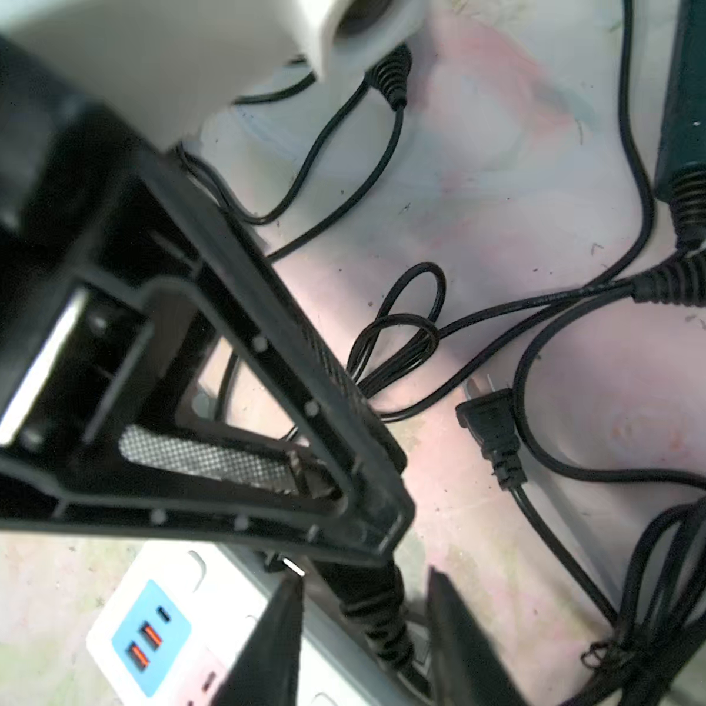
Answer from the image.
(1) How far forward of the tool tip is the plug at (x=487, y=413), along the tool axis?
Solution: 3.6in.
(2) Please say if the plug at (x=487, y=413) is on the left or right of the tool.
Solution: Should be right.
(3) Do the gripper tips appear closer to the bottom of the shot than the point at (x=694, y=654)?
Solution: No.
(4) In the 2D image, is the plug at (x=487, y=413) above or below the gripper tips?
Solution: The plug at (x=487, y=413) appears above the gripper tips in the 2D image.
